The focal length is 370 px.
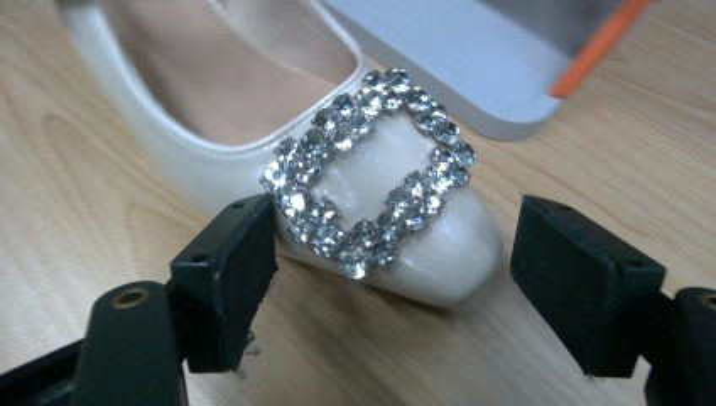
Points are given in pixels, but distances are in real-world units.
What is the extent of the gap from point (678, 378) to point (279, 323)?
0.097m

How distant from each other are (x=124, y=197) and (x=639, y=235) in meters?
0.197

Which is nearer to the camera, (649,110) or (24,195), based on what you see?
(24,195)

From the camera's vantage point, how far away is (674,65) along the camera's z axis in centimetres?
19.4

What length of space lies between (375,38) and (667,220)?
0.477 feet

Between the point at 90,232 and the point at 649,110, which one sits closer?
the point at 90,232

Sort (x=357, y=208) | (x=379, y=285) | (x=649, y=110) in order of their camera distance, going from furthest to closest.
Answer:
(x=649, y=110), (x=379, y=285), (x=357, y=208)

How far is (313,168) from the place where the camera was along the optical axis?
0.278ft

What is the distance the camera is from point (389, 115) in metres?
0.089

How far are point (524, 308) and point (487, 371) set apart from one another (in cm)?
2.6

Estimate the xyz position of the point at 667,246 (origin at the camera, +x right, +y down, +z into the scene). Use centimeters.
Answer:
(12.1, 1.7, 14.2)

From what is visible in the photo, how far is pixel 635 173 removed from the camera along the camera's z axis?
6.19 inches

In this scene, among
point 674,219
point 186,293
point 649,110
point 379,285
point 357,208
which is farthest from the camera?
point 649,110

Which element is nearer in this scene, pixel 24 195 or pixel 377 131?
pixel 377 131

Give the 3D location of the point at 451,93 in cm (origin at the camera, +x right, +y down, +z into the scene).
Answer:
(4.0, -4.6, 15.7)

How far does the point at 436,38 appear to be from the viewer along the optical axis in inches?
6.83

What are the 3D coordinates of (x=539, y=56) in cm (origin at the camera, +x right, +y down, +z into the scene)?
(8.5, -6.8, 17.1)

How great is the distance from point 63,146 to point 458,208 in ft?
0.493

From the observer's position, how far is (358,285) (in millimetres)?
125

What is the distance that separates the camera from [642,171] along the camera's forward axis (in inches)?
6.23

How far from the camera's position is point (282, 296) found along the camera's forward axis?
12.1cm

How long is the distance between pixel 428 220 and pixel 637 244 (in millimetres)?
109

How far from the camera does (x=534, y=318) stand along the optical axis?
4.91 inches
